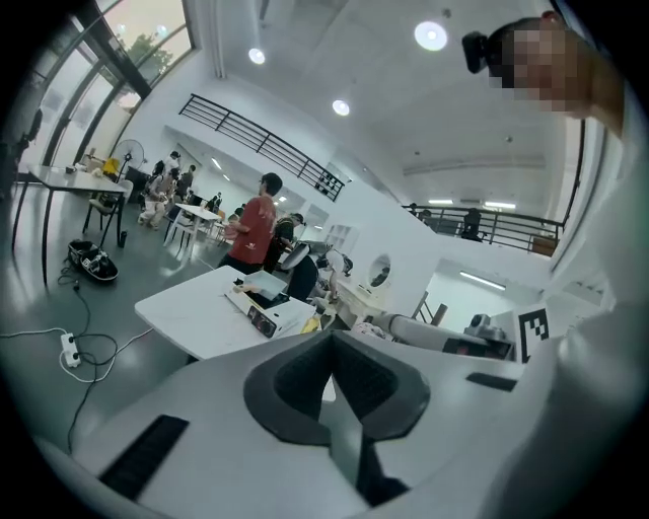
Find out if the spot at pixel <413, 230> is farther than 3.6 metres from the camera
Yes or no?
no
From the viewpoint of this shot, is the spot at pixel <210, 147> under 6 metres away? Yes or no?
yes
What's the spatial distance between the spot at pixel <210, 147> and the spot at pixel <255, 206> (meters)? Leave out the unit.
4.04
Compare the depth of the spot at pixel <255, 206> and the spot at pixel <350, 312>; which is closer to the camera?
spot at pixel <255, 206>
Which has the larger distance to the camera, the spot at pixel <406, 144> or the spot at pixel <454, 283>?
spot at pixel <406, 144>
